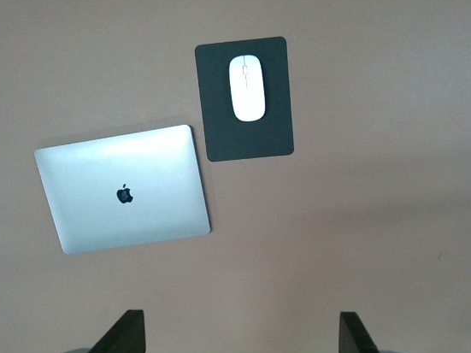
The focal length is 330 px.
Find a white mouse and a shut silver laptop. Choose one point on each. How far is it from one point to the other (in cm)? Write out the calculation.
White mouse: pixel (249, 76), depth ~ 57.9 cm
Shut silver laptop: pixel (124, 201), depth ~ 64.1 cm
Gap across the image ~ 32.8 cm
Depth gap = 64.1 - 57.9 = 6.2 cm
Distance = sqrt(gap across the image**2 + depth gap**2) = sqrt(32.8**2 + 6.2**2) = 33.4 cm
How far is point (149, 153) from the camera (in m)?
0.621
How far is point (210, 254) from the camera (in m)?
0.668
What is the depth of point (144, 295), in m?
0.687
